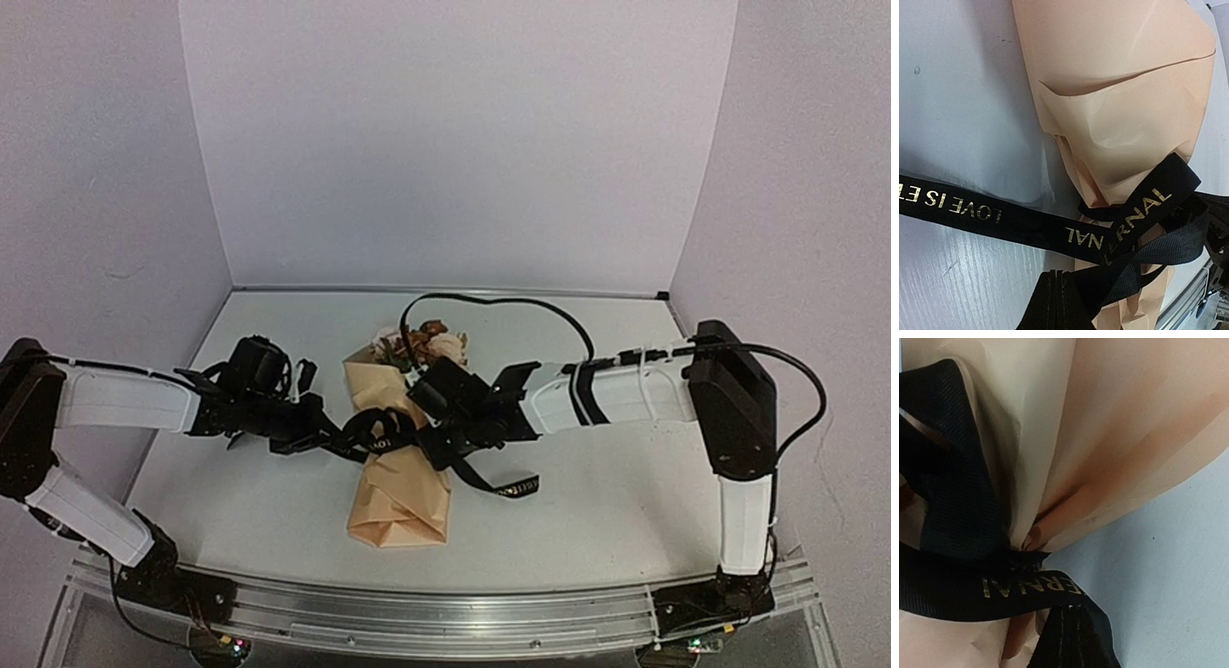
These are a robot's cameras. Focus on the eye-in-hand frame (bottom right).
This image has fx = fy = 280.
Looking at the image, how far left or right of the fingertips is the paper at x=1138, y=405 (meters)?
Right: 0.030 m
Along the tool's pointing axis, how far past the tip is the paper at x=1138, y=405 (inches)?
2.4 in
